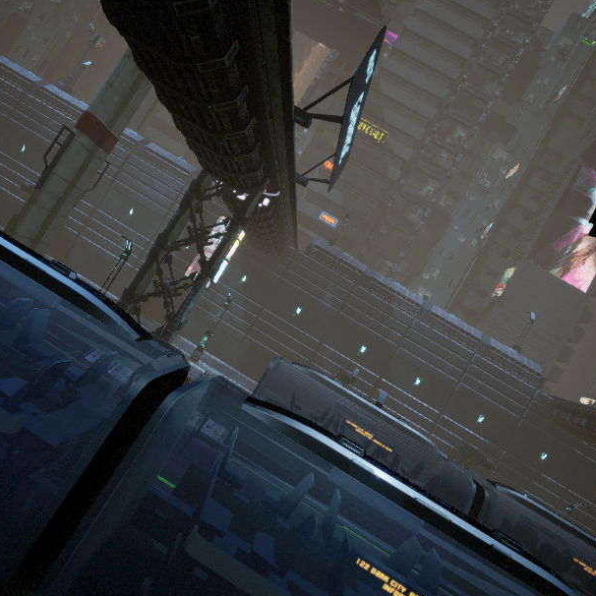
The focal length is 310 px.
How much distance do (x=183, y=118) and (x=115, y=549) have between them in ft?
36.0

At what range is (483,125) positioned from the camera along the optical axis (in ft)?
144

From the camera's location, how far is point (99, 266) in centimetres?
2862

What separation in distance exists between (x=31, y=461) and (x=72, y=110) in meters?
36.9

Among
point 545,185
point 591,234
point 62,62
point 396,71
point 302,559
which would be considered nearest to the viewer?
point 591,234

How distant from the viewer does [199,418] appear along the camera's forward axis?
1367cm

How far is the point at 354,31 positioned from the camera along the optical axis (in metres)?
36.6

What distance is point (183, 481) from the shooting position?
526 centimetres

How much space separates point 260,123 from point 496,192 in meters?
42.0

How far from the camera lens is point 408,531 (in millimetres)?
10082

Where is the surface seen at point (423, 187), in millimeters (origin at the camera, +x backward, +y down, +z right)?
(-41831, -14518, 16467)

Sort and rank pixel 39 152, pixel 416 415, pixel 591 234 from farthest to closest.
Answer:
pixel 39 152 > pixel 416 415 > pixel 591 234

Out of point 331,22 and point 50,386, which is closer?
point 50,386

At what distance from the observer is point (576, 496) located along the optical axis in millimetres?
26475

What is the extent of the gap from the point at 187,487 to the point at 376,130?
140 feet

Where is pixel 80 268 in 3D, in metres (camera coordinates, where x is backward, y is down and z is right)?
(-28.62, -2.64, -19.96)

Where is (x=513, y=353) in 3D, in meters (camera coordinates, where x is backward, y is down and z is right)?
(-28.33, 4.99, 19.30)

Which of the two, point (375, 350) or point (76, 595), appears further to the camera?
point (375, 350)

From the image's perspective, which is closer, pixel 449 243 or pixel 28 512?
pixel 28 512

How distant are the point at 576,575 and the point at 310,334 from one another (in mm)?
20188

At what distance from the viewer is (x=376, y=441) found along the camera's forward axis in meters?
10.3

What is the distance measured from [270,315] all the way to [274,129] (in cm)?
1801

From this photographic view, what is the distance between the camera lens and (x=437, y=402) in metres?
27.4
